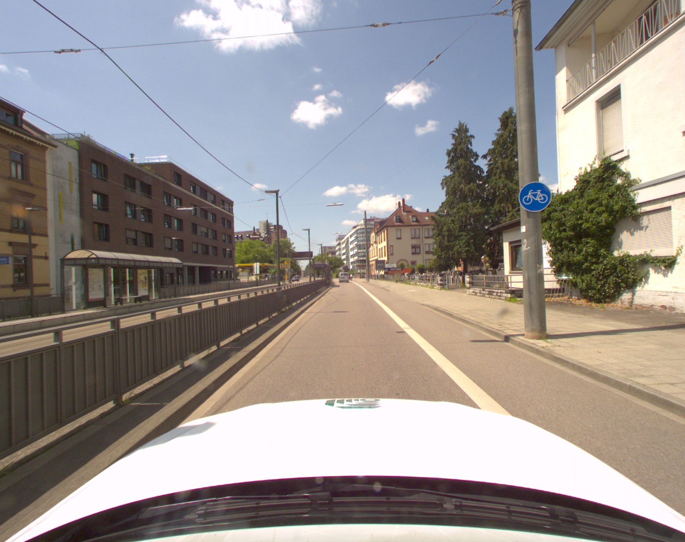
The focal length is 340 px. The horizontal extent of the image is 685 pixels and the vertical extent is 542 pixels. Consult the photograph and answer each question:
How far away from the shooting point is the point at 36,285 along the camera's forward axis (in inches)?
1016

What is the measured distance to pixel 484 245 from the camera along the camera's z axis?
103 ft

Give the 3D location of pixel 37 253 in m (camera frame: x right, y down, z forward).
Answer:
(-23.19, -1.33, 25.99)

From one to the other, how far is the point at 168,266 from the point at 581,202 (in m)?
22.9

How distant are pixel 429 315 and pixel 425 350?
5.52m

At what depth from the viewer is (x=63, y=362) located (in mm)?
3073

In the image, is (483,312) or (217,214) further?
(217,214)

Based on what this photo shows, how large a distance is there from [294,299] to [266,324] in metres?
6.59

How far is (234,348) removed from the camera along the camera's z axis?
20.0ft

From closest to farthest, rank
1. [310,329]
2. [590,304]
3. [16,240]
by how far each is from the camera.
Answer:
[310,329] → [590,304] → [16,240]

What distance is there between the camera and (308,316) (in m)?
12.1

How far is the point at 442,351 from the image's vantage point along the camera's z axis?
255 inches

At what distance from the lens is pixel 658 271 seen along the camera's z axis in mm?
9014

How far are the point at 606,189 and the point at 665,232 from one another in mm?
2242

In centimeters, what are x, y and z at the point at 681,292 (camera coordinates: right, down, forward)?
(853, 53, 834)

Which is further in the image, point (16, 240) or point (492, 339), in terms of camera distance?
point (16, 240)

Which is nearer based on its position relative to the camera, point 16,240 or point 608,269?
point 608,269

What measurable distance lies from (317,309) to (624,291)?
10593 millimetres

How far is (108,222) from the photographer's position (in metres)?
33.5

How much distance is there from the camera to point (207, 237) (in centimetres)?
5746

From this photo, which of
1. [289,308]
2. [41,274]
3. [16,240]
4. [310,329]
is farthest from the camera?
[41,274]

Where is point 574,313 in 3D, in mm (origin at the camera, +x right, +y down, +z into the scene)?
(6780, 1222, 9751)

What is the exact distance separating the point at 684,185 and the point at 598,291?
12.6 feet
